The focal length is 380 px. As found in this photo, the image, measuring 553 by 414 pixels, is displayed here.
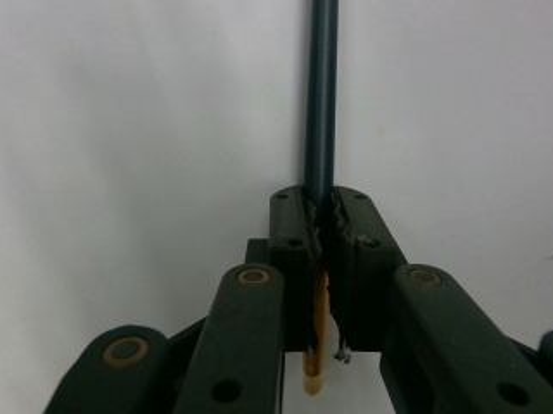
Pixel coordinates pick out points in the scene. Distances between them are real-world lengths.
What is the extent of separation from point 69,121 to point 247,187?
56mm

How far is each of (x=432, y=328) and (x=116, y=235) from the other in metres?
0.10

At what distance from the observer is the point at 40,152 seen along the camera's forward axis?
114mm

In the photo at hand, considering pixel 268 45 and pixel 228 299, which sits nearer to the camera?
pixel 228 299

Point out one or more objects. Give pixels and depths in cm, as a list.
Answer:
- pen (322, 95): 9.7 cm

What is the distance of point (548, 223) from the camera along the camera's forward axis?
0.11m

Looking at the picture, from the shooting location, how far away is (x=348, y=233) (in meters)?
0.08

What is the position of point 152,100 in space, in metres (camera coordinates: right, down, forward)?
(-0.036, -0.031, 0.108)

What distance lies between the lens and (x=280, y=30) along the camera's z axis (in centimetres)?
10.2

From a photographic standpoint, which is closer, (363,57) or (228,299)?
(228,299)

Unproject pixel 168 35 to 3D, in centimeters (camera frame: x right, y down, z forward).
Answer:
(-3.0, -4.8, 10.5)

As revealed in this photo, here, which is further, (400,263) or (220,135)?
(220,135)

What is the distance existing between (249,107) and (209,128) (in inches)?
0.51

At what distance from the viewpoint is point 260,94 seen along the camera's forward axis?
0.11 m

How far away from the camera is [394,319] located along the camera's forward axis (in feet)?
0.23

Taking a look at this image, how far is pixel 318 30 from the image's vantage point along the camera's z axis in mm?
95

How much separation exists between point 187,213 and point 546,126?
0.10 metres

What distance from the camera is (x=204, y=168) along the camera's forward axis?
0.11 metres
